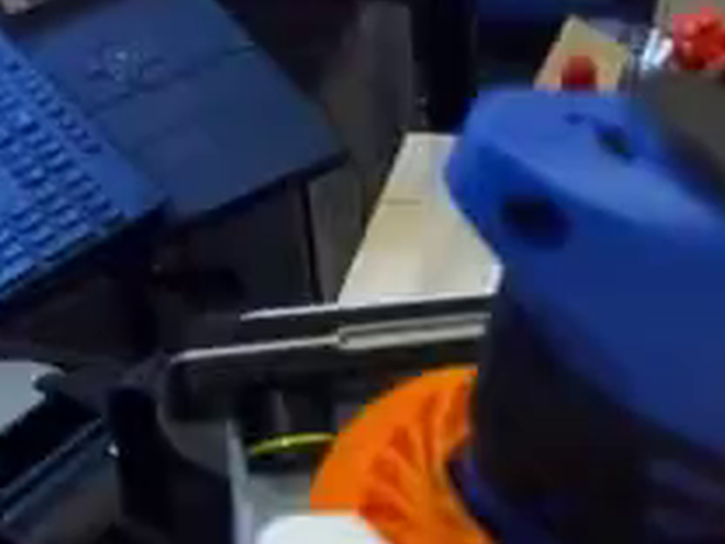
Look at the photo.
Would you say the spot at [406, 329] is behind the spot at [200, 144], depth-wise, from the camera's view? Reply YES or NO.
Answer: NO
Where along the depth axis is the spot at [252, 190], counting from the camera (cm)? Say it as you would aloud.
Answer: eighty-eight centimetres
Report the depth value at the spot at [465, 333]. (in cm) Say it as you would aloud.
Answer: twenty-seven centimetres
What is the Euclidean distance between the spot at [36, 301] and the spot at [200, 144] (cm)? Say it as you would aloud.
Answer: sixteen centimetres
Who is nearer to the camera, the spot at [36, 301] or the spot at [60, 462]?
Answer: the spot at [60, 462]
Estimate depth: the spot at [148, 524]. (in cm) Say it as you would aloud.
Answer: thirty-six centimetres
